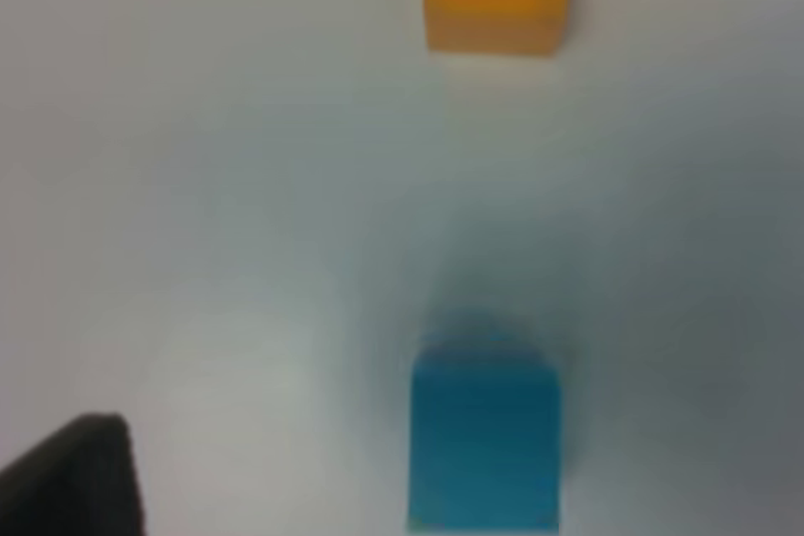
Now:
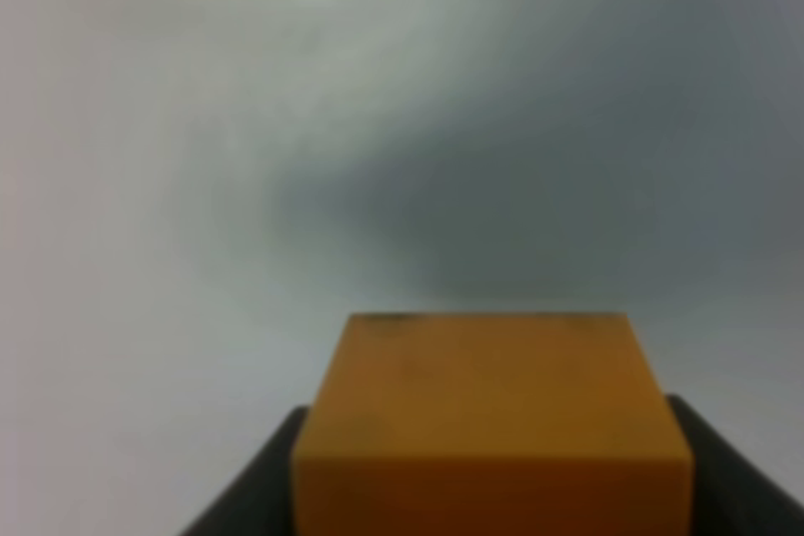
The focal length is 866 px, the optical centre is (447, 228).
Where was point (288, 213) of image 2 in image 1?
out of view
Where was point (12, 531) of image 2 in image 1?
out of view
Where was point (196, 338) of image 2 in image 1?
out of view
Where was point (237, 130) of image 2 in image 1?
out of view
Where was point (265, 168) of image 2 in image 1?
out of view
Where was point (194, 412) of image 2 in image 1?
out of view
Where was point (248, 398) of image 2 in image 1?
out of view
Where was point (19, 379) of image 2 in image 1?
out of view
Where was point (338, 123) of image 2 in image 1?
out of view
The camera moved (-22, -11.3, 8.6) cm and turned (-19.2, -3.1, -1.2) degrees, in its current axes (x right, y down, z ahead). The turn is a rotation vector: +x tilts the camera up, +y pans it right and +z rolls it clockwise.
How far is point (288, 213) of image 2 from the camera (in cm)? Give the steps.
Same point in image 1: out of view, so can't triangulate
Depth by eye ~ 17.9 cm
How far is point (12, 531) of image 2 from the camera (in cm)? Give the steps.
Same point in image 1: out of view, so can't triangulate
Depth by eye ~ 20.1 cm
